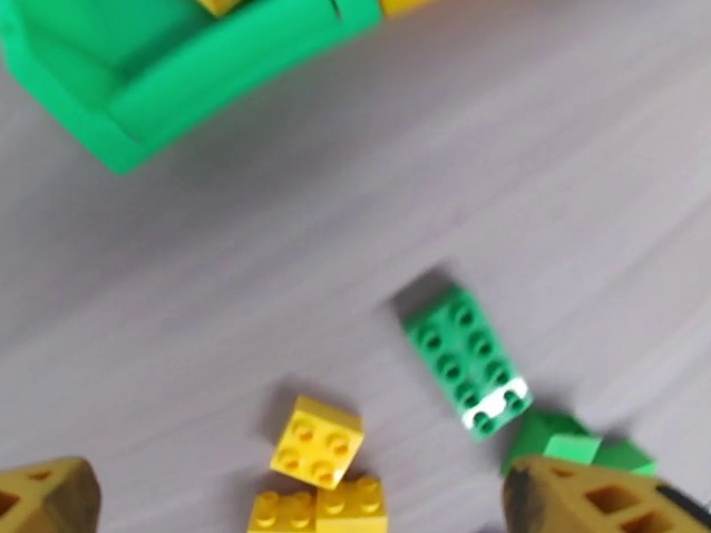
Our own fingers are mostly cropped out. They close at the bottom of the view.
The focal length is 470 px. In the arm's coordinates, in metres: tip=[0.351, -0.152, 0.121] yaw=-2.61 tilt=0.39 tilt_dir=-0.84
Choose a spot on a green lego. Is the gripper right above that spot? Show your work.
Green lego: pixel (468, 359)
Going straight down, the gripper lands at: (315, 353)
Error right in the image ≈ 0.064 m
Error up in the image ≈ 0.003 m
Image right, in the arm's axes = (cos(yaw), sin(yaw)) = (cos(-2.61), sin(-2.61)) = (-0.862, -0.507)
Image up, in the arm's axes = (-sin(yaw), cos(yaw)) = (0.507, -0.862)
Move = error right × image right + error up × image up = 0.064 × (-0.862, -0.507) + 0.003 × (0.507, -0.862) = (-0.054, -0.035) m
Target = tip + move = (0.351, -0.152) + (-0.054, -0.035) = (0.297, -0.187) m
Length of the move = √((-0.054)² + (-0.035)²) = 0.064 m
Lined up (within 0.02 m)? 0.064 ≥ 0.02, so no
